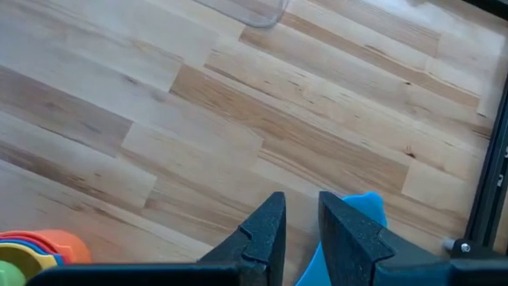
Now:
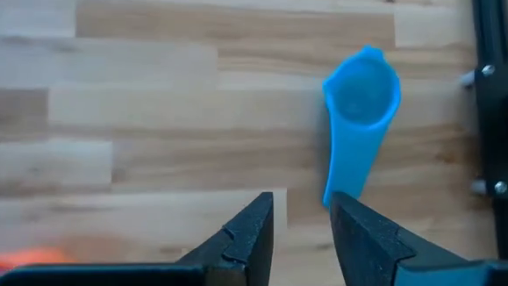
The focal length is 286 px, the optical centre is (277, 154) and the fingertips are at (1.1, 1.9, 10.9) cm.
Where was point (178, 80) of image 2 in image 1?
[224, 152]
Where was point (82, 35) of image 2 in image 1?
[173, 93]
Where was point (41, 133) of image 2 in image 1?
[112, 150]
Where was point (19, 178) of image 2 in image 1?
[84, 176]
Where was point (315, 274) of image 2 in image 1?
out of view
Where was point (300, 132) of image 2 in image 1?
[297, 229]
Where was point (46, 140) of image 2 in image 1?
[113, 156]
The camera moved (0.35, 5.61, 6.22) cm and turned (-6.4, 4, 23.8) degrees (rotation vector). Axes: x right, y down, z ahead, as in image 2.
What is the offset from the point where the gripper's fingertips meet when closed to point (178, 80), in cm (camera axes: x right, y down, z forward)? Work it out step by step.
Match in image 1: (224, 152)
Lens distortion: small
Without the rotation = (224, 152) rotated by (6.4, -4, -23.8) degrees = (201, 147)
Parallax in y = 147 - 80 = 67 px
Pixels from centre = 147 - 154 = -7 px
Depth = (focal length * move down - pixels from centre * move ahead) / parallax = (286 * 5.61 - (-7) * 6.22) / 67 = (1604.46 - (-43.54)) / 67 = 1648 / 67 = 24.6 cm
Right of the camera = (x - centre x) * depth / focal length = (178 - 277) * 24.6 / 286 = -8.5 cm
Down from the camera = (y - centre y) * depth / focal length = (80 - 154) * 24.6 / 286 = -6.4 cm
From the fingertips = (right, down, depth) - fingertips = (-8.5, -6.4, 24.6) - (1.1, 1.9, 10.9) = (-9.6, -8.3, 13.7) cm
Would the fingertips close on that exact spot? no
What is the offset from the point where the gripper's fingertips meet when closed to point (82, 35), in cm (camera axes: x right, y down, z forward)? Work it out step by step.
Match in image 1: (173, 93)
Lens distortion: small
Without the rotation = (173, 93) rotated by (6.4, -4, -23.8) degrees = (124, 112)
Parallax in y = 112 - 35 = 77 px
Pixels from centre = 112 - 154 = -42 px
Depth = (focal length * move down - pixels from centre * move ahead) / parallax = (286 * 5.61 - (-42) * 6.22) / 77 = (1604.46 - (-261.24)) / 77 = 1865.7 / 77 = 24.2 cm
Right of the camera: about -16.8 cm
Down from the camera: about -10.2 cm
From the fingertips = (right, down, depth) - fingertips = (-16.8, -10.2, 24.2) - (1.1, 1.9, 10.9) = (-17.9, -12.1, 13.3) cm
Would the fingertips close on that exact spot? no
